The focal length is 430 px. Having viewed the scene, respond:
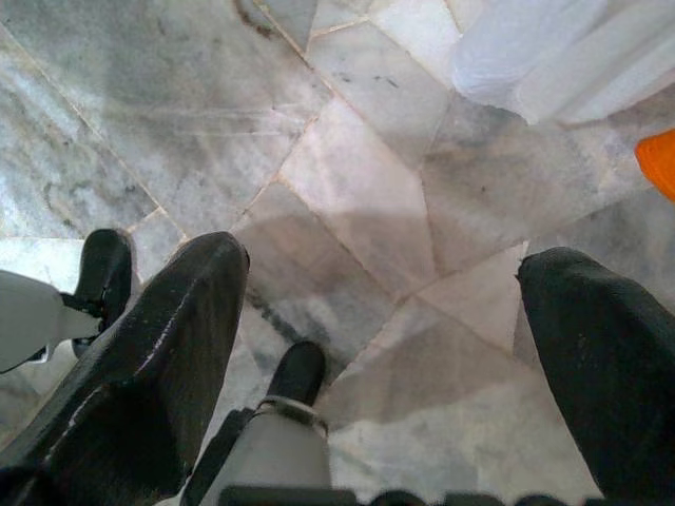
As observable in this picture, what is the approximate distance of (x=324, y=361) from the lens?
25.10 inches

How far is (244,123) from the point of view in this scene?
2.131 feet

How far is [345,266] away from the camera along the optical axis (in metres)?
0.65

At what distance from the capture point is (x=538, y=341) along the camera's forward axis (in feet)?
0.31

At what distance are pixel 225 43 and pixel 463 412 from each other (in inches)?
26.53

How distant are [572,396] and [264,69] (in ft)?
2.18

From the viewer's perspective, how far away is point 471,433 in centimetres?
65.3

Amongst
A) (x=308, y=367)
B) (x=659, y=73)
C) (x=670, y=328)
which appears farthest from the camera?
(x=308, y=367)

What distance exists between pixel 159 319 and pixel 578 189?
736 mm

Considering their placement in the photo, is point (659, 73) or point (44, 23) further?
point (44, 23)

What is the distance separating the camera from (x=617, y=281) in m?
0.08

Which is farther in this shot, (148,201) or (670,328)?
(148,201)

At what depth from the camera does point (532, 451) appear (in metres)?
0.66

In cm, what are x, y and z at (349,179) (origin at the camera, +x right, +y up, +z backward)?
(2.0, 10.5, -65.5)

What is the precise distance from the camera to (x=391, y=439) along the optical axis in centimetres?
64.7

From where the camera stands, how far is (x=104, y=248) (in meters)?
0.62

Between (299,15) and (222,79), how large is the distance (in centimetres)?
15.6

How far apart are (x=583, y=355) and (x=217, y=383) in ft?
0.23

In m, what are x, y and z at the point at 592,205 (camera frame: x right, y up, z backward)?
(0.404, 0.068, -0.668)

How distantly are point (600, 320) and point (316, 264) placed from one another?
583mm

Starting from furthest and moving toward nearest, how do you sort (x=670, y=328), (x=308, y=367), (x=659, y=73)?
1. (x=308, y=367)
2. (x=659, y=73)
3. (x=670, y=328)

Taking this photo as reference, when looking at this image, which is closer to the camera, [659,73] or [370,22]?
[659,73]

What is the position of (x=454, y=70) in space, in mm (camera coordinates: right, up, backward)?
(179, 272, -648)
